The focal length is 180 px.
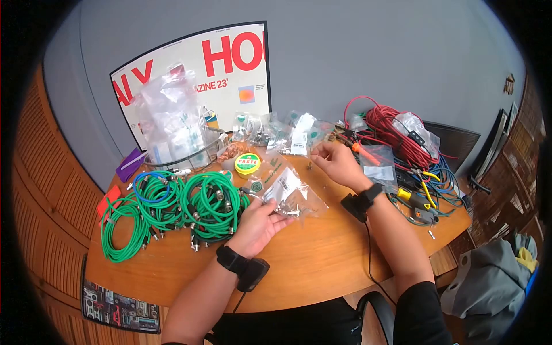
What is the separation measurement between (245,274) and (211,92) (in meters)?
0.546

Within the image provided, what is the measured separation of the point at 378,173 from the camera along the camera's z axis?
0.475 m

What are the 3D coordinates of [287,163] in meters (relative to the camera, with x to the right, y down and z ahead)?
(0.010, -0.038, 0.375)

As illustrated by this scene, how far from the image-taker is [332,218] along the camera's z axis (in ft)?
1.351

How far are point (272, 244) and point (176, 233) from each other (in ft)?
0.798

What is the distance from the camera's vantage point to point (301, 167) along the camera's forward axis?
1.678ft

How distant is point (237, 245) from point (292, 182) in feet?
0.547

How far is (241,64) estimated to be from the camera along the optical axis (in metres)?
0.455

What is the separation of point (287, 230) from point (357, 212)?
0.163 m

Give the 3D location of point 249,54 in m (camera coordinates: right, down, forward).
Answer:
(-0.101, -0.387, 0.432)

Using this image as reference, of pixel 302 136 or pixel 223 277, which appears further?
pixel 302 136

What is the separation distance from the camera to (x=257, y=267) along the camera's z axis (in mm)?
273

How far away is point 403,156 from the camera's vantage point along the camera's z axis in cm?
46.5

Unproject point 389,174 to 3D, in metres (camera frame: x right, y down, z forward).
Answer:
(0.321, -0.019, 0.460)

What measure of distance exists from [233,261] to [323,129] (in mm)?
508

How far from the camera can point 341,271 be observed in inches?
12.74

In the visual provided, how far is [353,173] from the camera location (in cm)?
33.8

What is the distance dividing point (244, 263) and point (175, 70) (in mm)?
563

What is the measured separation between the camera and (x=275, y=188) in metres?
0.385
